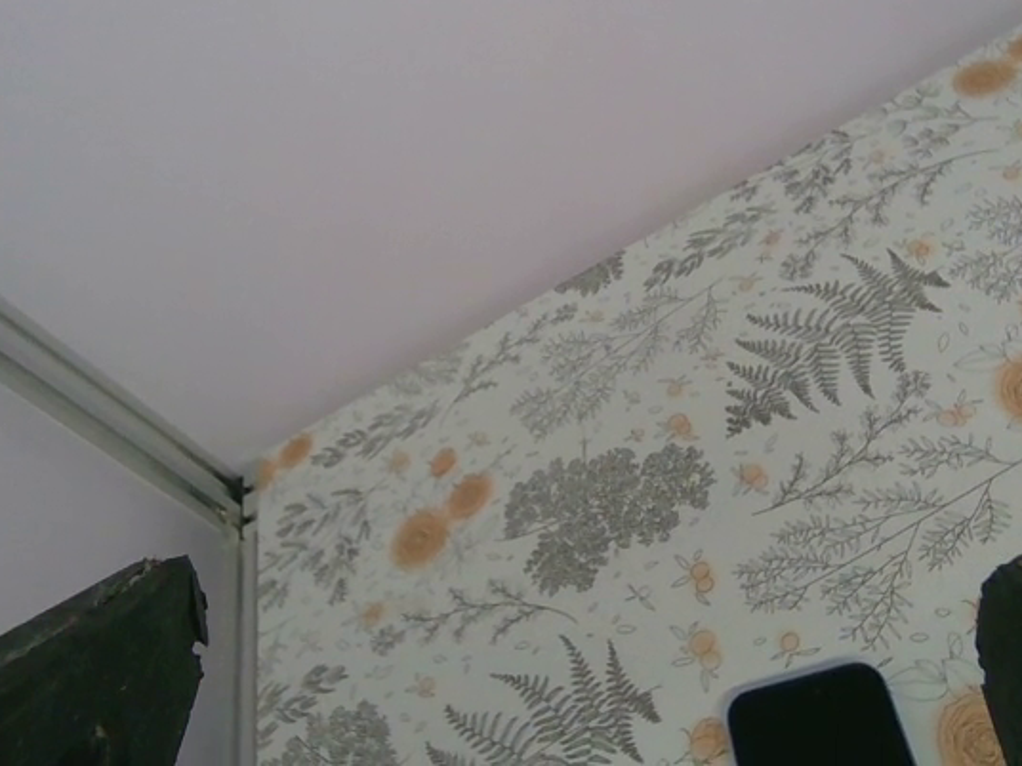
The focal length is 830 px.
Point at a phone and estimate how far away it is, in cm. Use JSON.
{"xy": [813, 719], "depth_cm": 35.4}
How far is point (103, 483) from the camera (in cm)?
55.0
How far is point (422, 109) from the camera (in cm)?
52.4
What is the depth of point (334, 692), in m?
0.469
